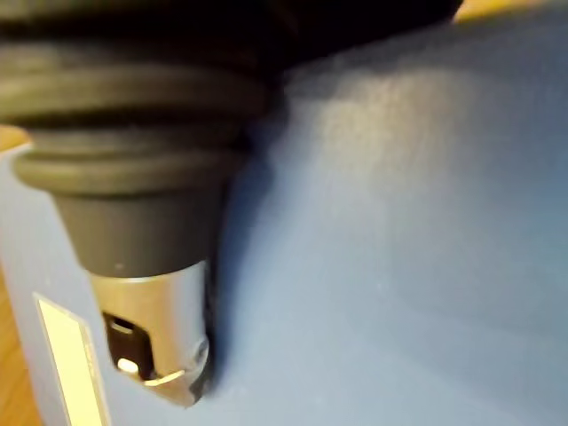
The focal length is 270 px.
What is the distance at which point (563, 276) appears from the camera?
0.09 meters

